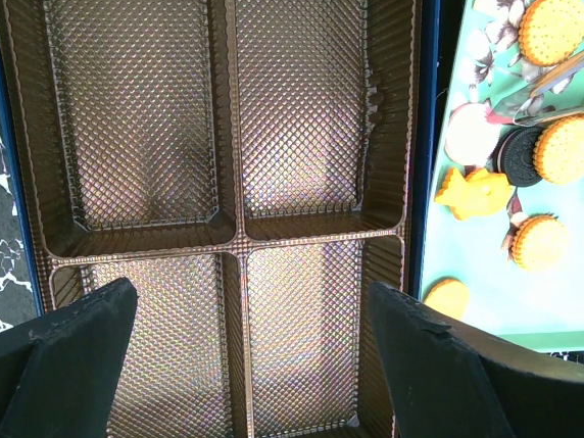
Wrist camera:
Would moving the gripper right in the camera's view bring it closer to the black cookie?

yes

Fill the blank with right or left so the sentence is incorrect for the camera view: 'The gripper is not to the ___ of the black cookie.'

left

